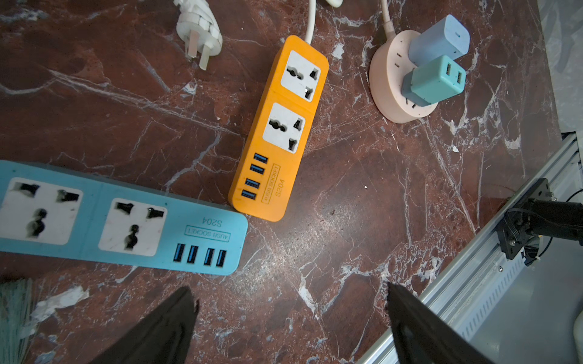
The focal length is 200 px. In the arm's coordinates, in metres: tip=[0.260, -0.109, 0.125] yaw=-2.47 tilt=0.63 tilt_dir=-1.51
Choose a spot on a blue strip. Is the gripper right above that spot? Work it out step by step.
Blue strip: at (120, 217)
Going straight down, the gripper lands at: (245, 240)
Error right in the picture ≈ -0.092 m
Error up in the picture ≈ 0.029 m
Picture right, in the arm's axes = (cos(yaw), sin(yaw)) = (cos(-2.47), sin(-2.47)) = (-0.783, -0.622)
Picture up, in the arm's axes = (-sin(yaw), cos(yaw)) = (0.622, -0.783)
Move = error right × picture right + error up × picture up = -0.092 × (-0.783, -0.622) + 0.029 × (0.622, -0.783) = (0.090, 0.035) m
Target = tip + move = (0.260, -0.109) + (0.090, 0.035) = (0.350, -0.074) m
Length of the move = √(0.090² + 0.035²) = 0.097 m
Lined up (within 0.02 m)? 0.097 ≥ 0.02, so no
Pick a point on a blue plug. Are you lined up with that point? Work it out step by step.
Blue plug: at (438, 39)
Going straight down, the gripper lands at: (245, 240)
Error right in the picture ≈ 0.192 m
Error up in the picture ≈ 0.196 m
Picture right, in the arm's axes = (cos(yaw), sin(yaw)) = (cos(-2.47), sin(-2.47)) = (-0.783, -0.622)
Picture up, in the arm's axes = (-sin(yaw), cos(yaw)) = (0.622, -0.783)
Move = error right × picture right + error up × picture up = 0.192 × (-0.783, -0.622) + 0.196 × (0.622, -0.783) = (-0.028, -0.273) m
Target = tip + move = (0.260, -0.109) + (-0.028, -0.273) = (0.232, -0.382) m
Length of the move = √((-0.028)² + (-0.273)²) = 0.274 m
Lined up (within 0.02 m)? 0.274 ≥ 0.02, so no
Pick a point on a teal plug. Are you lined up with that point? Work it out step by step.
Teal plug: at (434, 78)
Going straight down, the gripper lands at: (245, 240)
Error right in the picture ≈ 0.178 m
Error up in the picture ≈ 0.151 m
Picture right, in the arm's axes = (cos(yaw), sin(yaw)) = (cos(-2.47), sin(-2.47)) = (-0.783, -0.622)
Picture up, in the arm's axes = (-sin(yaw), cos(yaw)) = (0.622, -0.783)
Move = error right × picture right + error up × picture up = 0.178 × (-0.783, -0.622) + 0.151 × (0.622, -0.783) = (-0.045, -0.229) m
Target = tip + move = (0.260, -0.109) + (-0.045, -0.229) = (0.215, -0.338) m
Length of the move = √((-0.045)² + (-0.229)²) = 0.233 m
Lined up (within 0.02 m)? 0.233 ≥ 0.02, so no
